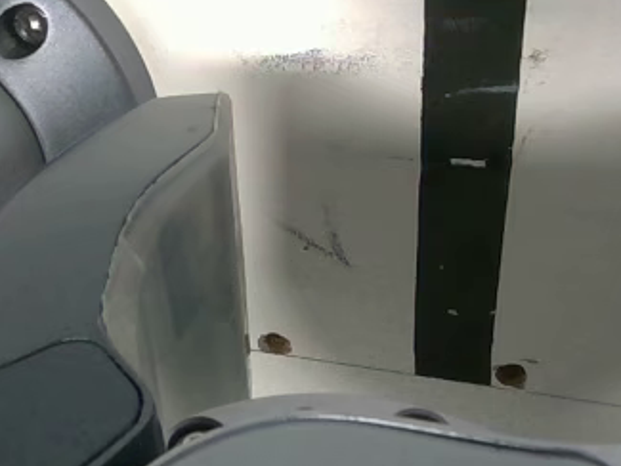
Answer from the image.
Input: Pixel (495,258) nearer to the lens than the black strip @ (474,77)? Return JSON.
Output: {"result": false}
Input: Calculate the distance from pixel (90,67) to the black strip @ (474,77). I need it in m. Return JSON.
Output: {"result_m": 0.086}
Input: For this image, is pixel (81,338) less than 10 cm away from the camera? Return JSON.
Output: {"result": true}
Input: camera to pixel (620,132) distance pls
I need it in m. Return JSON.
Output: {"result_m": 0.164}
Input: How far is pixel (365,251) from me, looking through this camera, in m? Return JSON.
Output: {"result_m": 0.196}
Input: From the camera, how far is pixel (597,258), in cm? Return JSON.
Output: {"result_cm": 18.3}
